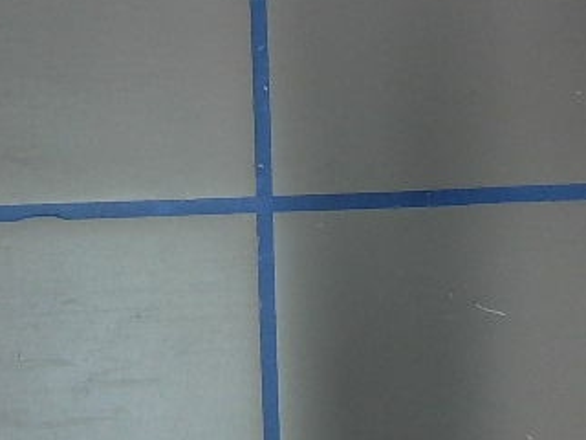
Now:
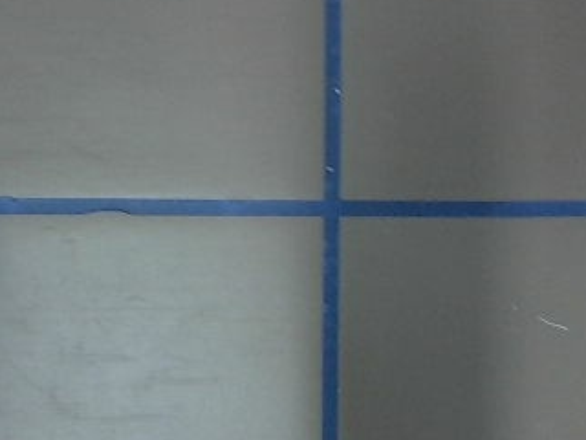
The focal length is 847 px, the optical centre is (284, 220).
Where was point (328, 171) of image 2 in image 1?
[260, 168]
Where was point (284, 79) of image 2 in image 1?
[211, 79]
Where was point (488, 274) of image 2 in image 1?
[422, 263]
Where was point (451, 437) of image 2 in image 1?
[393, 428]
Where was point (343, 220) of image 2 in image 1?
[276, 216]
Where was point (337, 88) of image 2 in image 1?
[264, 86]
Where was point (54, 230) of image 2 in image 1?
out of view
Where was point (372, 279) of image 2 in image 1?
[307, 273]
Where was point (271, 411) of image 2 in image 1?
[213, 410]
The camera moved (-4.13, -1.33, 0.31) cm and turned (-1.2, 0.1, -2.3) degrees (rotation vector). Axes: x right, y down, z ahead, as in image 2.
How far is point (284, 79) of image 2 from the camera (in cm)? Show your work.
In image 1: (211, 79)
Lens distortion: small
Corrected for the turn = (211, 79) rotated by (1.2, -0.1, 2.3) degrees = (215, 58)
Parallax in x = 215 - 284 = -69 px
Pixels from centre = 215 - 284 = -69 px
Depth = (focal length × move right - pixels from centre × move ahead) / parallax = (847 × (-4.13) - (-69) × 0.31) / (-69) = (-3498.11 - (-21.39)) / (-69) = -3476.72 / (-69) = 50.4 cm
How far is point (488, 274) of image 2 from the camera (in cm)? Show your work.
In image 1: (422, 263)
Lens distortion: small
Corrected for the turn = (422, 263) rotated by (1.2, -0.1, 2.3) degrees = (419, 251)
Parallax in x = 419 - 488 = -69 px
Pixels from centre = 419 - 284 = 135 px
Depth = (focal length × move right - pixels from centre × move ahead) / parallax = (847 × (-4.13) - 135 × 0.31) / (-69) = (-3498.11 - 41.85) / (-69) = -3539.96 / (-69) = 51.3 cm
